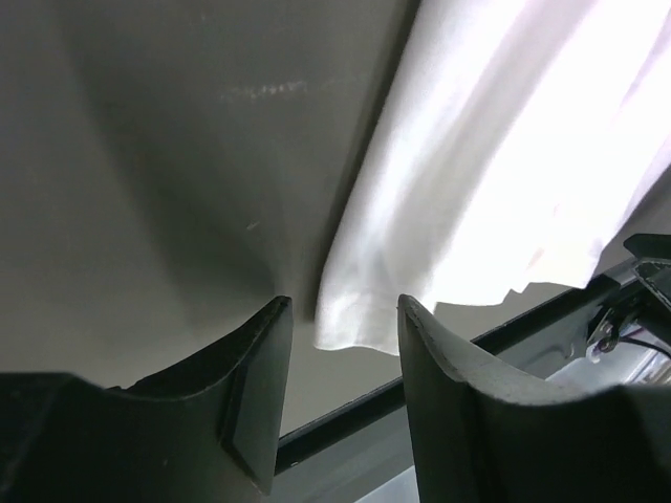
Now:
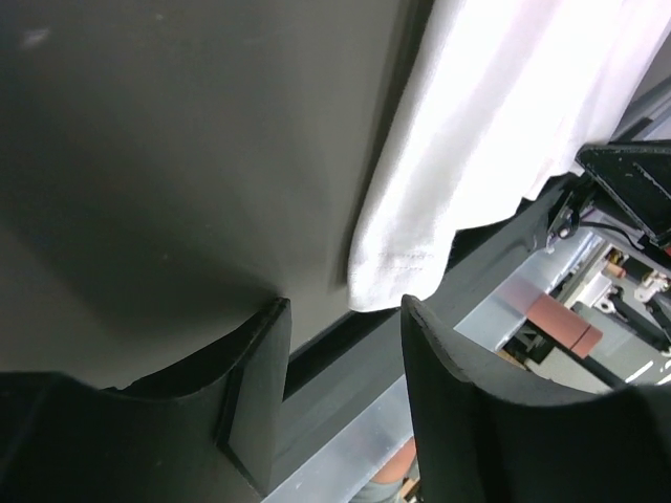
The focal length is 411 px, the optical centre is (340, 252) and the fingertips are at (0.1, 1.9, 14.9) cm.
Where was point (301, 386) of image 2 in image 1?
[329, 445]
